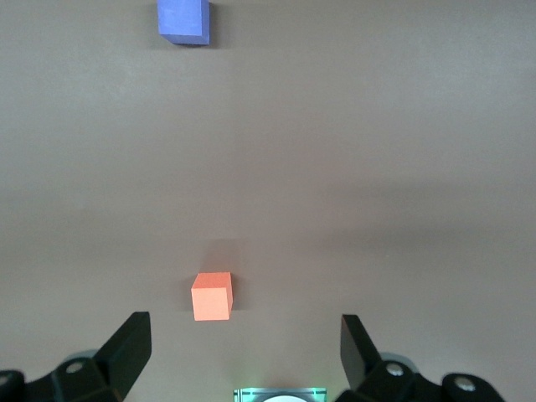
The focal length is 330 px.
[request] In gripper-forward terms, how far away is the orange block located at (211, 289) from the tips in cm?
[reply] Approximately 37.7 centimeters
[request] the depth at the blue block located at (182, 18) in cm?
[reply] Approximately 44.1 centimeters
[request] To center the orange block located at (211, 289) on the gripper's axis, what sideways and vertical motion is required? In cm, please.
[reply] Left 8.6 centimeters / down 13.3 centimeters
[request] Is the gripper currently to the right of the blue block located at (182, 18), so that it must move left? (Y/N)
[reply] Y
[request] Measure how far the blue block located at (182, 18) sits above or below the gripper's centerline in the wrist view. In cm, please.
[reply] Up 27.8 centimeters
